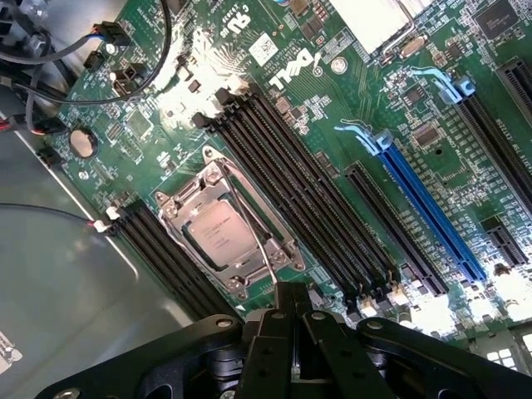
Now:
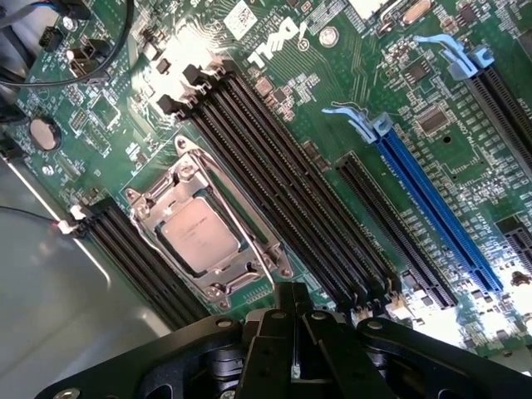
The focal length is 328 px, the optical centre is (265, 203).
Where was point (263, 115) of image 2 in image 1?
[281, 130]
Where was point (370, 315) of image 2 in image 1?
[373, 302]
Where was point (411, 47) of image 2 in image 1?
[408, 76]
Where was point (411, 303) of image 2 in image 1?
[409, 292]
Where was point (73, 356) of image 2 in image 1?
[110, 340]
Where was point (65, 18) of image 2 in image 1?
[108, 44]
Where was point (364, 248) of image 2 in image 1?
[368, 244]
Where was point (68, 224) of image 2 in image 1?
[103, 223]
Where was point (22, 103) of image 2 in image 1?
[62, 116]
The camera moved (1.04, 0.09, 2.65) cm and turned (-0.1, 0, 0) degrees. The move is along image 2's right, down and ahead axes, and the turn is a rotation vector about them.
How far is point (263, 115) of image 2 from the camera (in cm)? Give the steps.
Same point in image 1: (281, 130)
Lens distortion: small
Corrected for the turn = (281, 130) rotated by (0.1, 0, 0) degrees = (281, 129)
Disparity in x = 281 - 263 = 18 px
Pixels from centre = 281 - 265 = 16 px
Depth = (focal length · move right - pixels from centre · move ahead) / disparity = (328 · 1.04 - 16 · 2.65) / 18 = (341.12 - 42.4) / 18 = 298.72 / 18 = 16.6 cm
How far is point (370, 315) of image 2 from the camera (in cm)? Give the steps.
Same point in image 1: (373, 302)
Lens distortion: small
Corrected for the turn = (373, 302) rotated by (0.1, 0, 0) degrees = (373, 301)
Disparity in y = 301 - 315 = -14 px
Pixels from centre = 301 - 203 = 98 px
Depth = (focal length · move down - pixels from centre · move ahead) / disparity = (328 · 0.09 - 98 · 2.65) / (-14) = (29.52 - 259.7) / (-14) = -230.18 / (-14) = 16.4 cm
